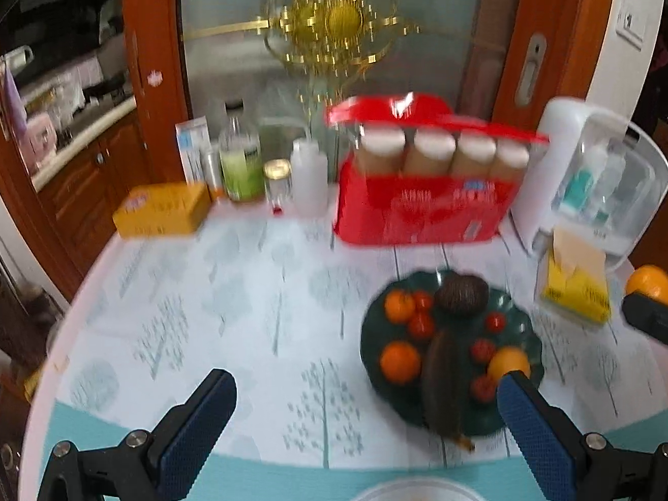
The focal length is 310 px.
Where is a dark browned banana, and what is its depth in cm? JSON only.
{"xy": [442, 387], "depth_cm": 30.2}
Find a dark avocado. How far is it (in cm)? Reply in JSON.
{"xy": [462, 294], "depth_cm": 38.1}
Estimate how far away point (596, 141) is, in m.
0.41
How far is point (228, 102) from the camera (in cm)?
40.8
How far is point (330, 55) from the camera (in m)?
0.43
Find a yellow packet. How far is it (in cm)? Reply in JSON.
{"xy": [576, 286], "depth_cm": 39.9}
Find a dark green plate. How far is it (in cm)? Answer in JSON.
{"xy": [520, 316], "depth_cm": 39.7}
